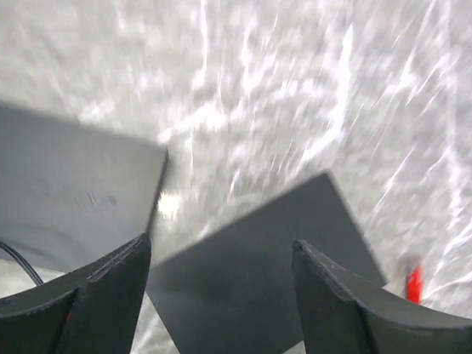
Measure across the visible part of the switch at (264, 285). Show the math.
True size ≈ 15.6 cm
Edges: (172, 338), (359, 232)
Apparent size = √((359 - 172)² + (338 - 232)²) = 215 px
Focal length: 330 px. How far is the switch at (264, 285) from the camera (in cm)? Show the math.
Depth = focal length · true size / apparent size = 330 · 15.6 / 215 = 23.9 cm
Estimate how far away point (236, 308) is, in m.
0.230
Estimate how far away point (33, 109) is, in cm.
24.5
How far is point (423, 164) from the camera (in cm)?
29.6
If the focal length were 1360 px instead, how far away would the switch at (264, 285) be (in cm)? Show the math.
Depth = focal length · true size / apparent size = 1360 · 15.6 / 215 = 98.7 cm
